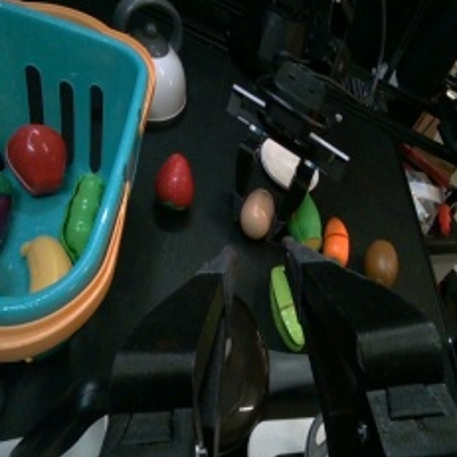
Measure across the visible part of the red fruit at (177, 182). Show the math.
Physical size ≈ 4.3 cm
Edges: (155, 182), (192, 182)
Apparent size = 192 - 155 = 37 px
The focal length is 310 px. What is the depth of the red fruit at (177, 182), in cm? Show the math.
Depth = focal length × physical size / apparent size = 310 × 4.3 / 37 = 36.0 cm
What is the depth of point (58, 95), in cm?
33.0
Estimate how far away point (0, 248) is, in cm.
29.8
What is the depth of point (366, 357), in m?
0.071
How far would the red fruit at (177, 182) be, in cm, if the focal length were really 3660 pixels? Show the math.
Depth = focal length × physical size / apparent size = 3660 × 4.3 / 37 = 425.4 cm
